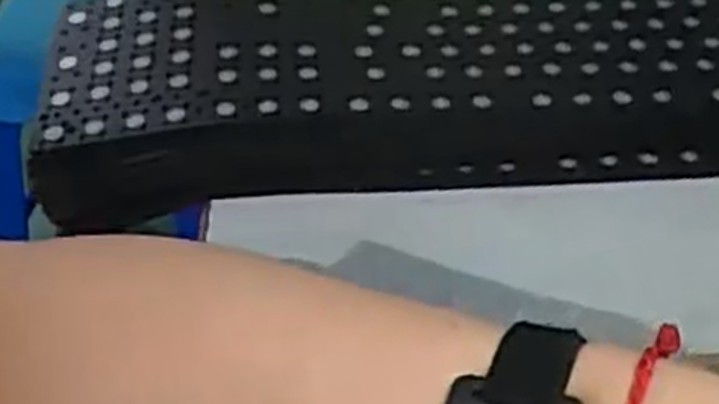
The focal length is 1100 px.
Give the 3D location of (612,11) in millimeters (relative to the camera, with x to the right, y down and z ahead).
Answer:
(136, -103, 592)

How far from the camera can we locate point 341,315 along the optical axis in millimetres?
318

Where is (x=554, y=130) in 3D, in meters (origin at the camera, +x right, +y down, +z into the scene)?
(0.091, -0.033, 0.513)

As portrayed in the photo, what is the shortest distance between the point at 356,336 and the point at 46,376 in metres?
0.10

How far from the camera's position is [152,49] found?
541mm

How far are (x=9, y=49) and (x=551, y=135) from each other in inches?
32.92

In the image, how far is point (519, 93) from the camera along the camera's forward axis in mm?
530

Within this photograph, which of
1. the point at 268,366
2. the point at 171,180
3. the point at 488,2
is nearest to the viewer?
the point at 268,366

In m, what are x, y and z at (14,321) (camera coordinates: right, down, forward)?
(-0.102, 0.035, 0.328)

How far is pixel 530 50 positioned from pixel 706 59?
88 mm

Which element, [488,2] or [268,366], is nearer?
[268,366]

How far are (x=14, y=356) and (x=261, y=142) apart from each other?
7.58 inches

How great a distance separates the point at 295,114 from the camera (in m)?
0.51

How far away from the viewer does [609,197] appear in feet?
1.61

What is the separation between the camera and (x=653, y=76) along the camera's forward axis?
0.54m

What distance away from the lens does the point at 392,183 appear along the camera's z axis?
492 mm

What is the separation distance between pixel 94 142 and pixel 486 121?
7.11 inches

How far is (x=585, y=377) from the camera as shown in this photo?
0.962ft

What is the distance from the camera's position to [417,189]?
0.49m

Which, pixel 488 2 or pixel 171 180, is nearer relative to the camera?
pixel 171 180

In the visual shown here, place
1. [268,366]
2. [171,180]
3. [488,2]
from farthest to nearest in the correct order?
[488,2] → [171,180] → [268,366]

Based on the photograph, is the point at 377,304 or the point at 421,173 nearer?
the point at 377,304

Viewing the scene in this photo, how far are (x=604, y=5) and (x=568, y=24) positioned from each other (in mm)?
31
